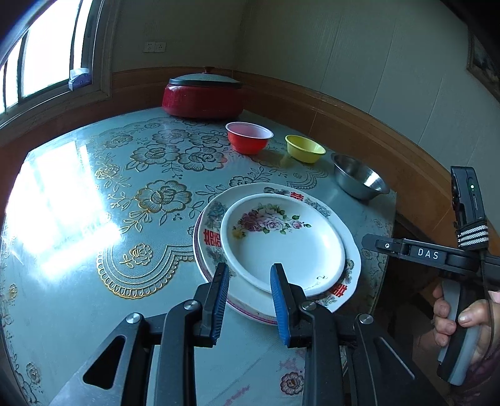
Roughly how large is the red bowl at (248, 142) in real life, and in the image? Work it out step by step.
Actual size ≈ 9.7 cm
Opposite edges: (227, 134), (268, 143)
Size in the image = √((268 - 227)² + (143 - 134)²) = 42 px
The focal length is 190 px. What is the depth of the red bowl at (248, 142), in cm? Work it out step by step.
Depth = focal length · actual size / size in the image = 190 · 9.7 / 42 = 43.9 cm
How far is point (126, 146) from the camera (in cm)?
39.4
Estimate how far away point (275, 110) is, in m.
1.43
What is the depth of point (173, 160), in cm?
36.9
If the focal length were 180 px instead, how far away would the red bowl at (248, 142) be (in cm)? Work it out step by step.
Depth = focal length · actual size / size in the image = 180 · 9.7 / 42 = 41.6 cm
